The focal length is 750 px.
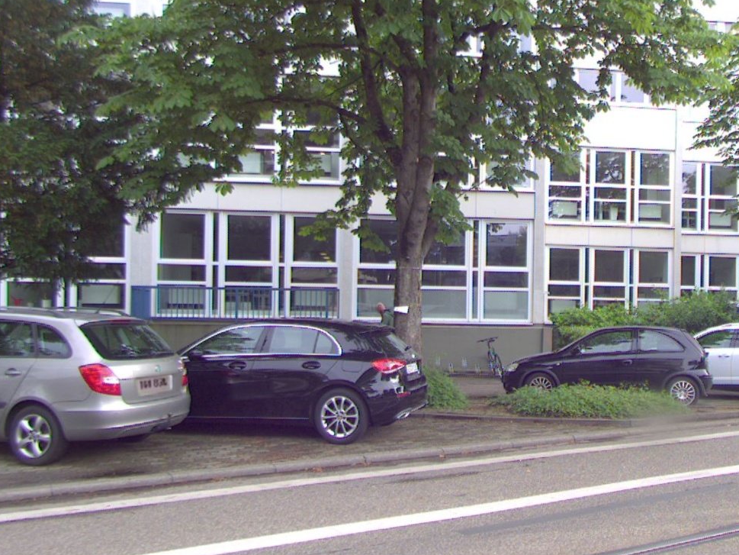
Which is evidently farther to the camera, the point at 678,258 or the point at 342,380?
the point at 678,258

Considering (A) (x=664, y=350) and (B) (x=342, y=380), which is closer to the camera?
(B) (x=342, y=380)

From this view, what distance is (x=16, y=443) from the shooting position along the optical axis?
25.9 feet

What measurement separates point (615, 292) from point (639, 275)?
1.19 m

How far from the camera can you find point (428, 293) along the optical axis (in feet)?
70.8

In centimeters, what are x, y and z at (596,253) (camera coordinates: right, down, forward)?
(1053, -106, 3392)

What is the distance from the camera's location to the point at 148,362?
8205 millimetres

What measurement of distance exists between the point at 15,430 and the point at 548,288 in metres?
27.7

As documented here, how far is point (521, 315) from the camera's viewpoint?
2153 cm

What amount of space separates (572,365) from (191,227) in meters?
16.9

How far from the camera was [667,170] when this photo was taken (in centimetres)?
2871

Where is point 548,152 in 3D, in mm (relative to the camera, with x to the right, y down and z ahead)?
(3627, -2426, 14909)

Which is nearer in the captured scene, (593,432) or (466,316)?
(593,432)

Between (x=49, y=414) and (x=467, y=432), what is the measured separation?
4648 mm

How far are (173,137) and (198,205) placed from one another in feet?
30.3

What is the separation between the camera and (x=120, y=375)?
795 centimetres

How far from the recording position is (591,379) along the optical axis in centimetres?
1155

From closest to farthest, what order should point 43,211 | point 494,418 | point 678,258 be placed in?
point 494,418 < point 43,211 < point 678,258

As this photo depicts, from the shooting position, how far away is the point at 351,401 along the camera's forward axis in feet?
29.0

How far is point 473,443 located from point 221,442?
2.90 meters

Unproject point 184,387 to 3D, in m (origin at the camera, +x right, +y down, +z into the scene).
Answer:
(-2.10, 1.23, 8.97)

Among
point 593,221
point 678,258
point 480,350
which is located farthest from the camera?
point 678,258

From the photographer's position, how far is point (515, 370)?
1342cm
